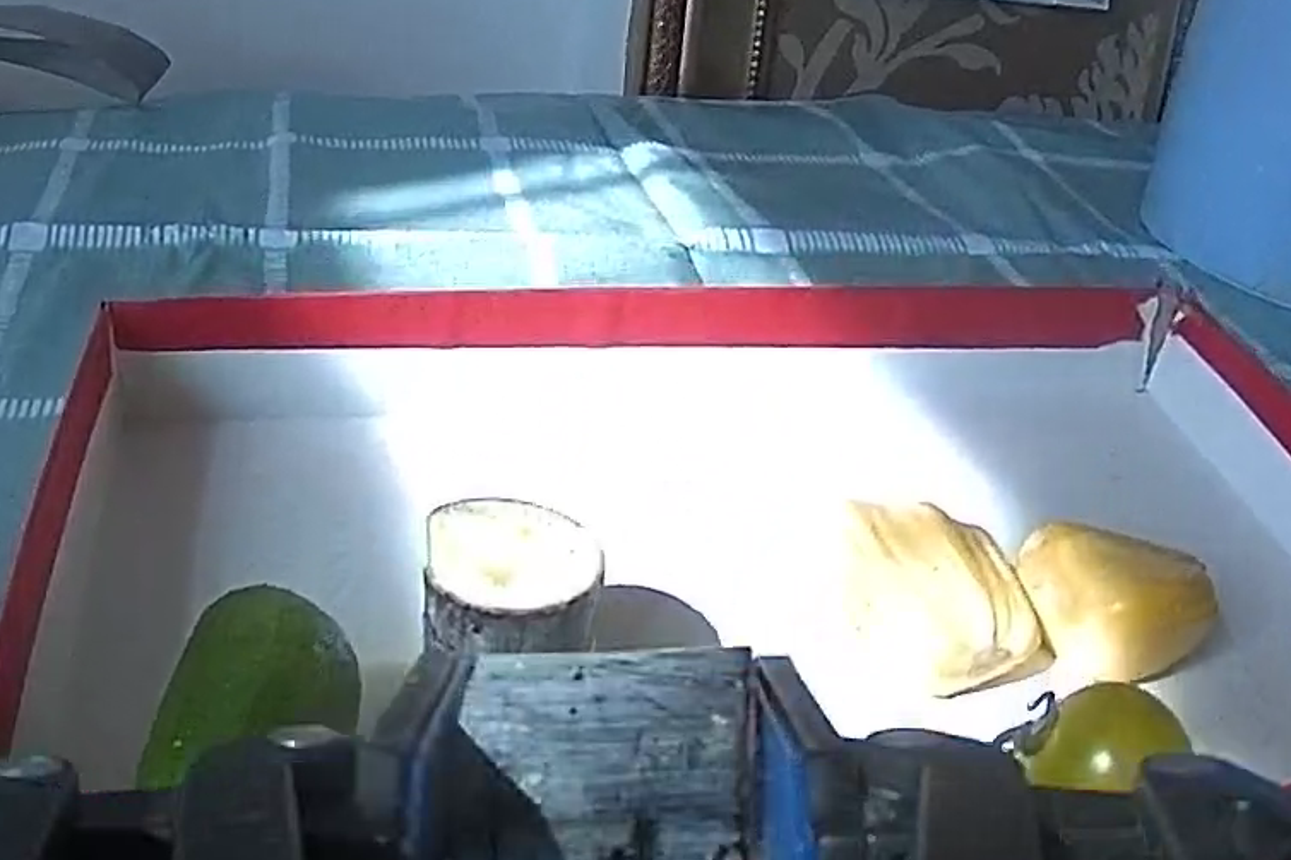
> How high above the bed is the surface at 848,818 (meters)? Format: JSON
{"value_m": 0.099}
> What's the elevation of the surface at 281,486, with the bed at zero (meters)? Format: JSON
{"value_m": 0.000}
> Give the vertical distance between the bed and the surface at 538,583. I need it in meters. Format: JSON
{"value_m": 0.036}
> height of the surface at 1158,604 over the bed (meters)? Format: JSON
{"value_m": 0.023}
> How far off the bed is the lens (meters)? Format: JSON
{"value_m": 0.178}
